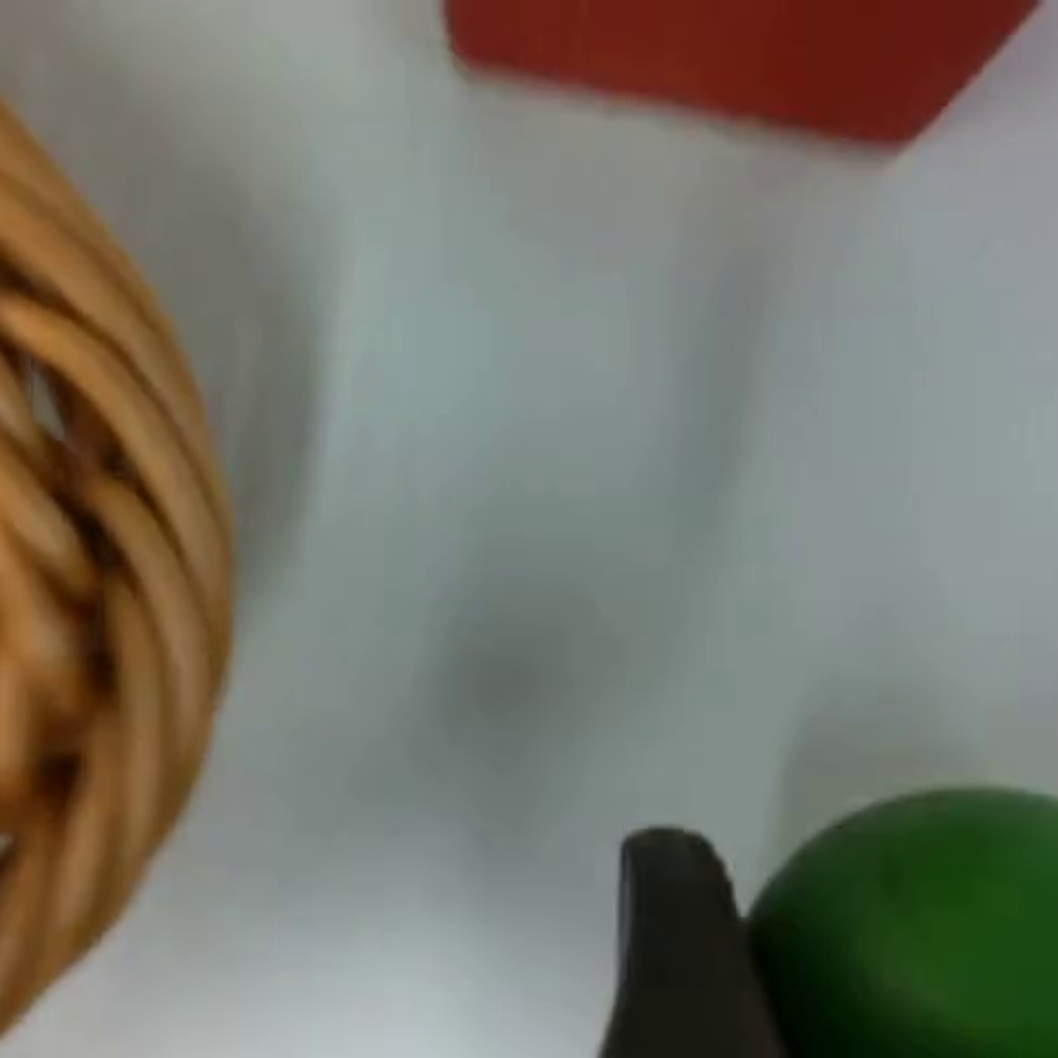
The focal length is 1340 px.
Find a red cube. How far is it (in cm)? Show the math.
Position in the image: (741, 49)
Endpoints: (492, 73), (977, 73)
Size in pixels = 977 - 492 = 485 px
Actual size ~ 4.8 cm
Depth = focal length * actual size / size in pixels = 1340 * 4.8 / 485 = 13.3 cm
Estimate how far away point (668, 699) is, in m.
0.146
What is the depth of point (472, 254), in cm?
14.5
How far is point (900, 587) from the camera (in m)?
0.145
